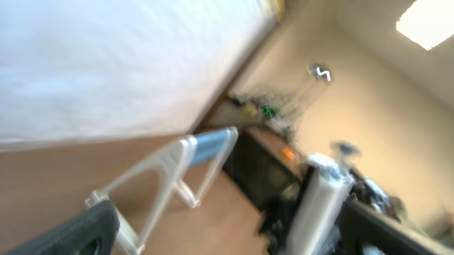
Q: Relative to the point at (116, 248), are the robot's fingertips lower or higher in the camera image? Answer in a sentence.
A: The robot's fingertips are higher in the camera image.
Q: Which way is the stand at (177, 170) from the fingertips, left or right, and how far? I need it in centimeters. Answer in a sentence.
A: Seen from the wrist camera, the stand at (177, 170) is offset from the fingertips by 10.5 centimeters left.
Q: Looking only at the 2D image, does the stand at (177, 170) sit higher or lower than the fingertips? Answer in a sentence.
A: The stand at (177, 170) is higher in the 2D image.
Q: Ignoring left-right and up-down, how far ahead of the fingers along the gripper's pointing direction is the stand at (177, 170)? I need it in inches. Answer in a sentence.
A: Looking down the gripper's axis, the fingertips are behind the stand at (177, 170) by 11.3 inches.
